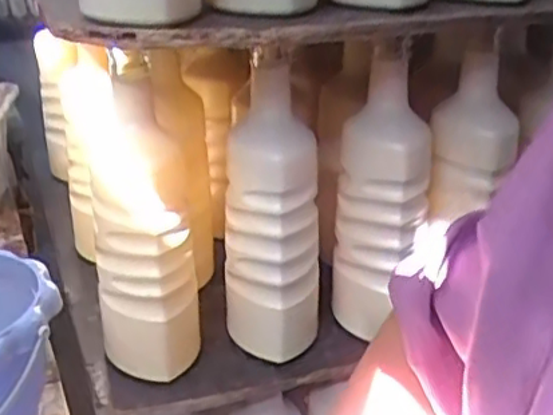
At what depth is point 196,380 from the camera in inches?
22.09

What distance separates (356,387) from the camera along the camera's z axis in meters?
0.409

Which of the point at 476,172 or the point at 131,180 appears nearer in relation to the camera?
the point at 476,172

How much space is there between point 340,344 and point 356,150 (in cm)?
15.5

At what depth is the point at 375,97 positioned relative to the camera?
0.543 meters

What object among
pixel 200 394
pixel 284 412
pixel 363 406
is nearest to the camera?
pixel 363 406

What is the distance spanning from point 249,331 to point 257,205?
0.358ft

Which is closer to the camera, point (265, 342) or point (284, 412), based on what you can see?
point (265, 342)

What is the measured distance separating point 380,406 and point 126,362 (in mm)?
246

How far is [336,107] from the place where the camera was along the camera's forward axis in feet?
2.128

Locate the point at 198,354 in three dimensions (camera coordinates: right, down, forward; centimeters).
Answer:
(-6.0, 11.3, 57.3)

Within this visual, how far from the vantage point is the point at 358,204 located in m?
0.559

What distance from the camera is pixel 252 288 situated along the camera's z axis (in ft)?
1.839

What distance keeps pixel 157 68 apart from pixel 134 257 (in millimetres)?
143

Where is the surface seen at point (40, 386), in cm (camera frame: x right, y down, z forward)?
(-19.2, 14.6, 60.7)

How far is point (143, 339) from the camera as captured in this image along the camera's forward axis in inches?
21.51

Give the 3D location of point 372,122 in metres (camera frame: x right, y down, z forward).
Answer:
(0.071, -0.063, 0.550)

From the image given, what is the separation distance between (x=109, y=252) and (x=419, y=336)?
24.0cm

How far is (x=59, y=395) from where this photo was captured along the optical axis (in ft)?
1.937

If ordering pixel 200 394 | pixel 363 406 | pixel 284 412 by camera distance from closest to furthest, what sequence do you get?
pixel 363 406 < pixel 200 394 < pixel 284 412

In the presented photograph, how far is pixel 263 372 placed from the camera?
0.574 meters

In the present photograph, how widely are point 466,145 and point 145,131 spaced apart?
23.9 centimetres

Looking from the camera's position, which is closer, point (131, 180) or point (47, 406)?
point (47, 406)
